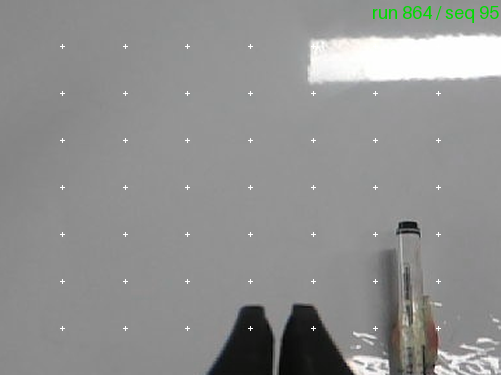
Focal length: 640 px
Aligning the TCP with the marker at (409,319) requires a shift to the right.
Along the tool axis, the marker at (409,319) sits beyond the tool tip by 24.5 centimetres.
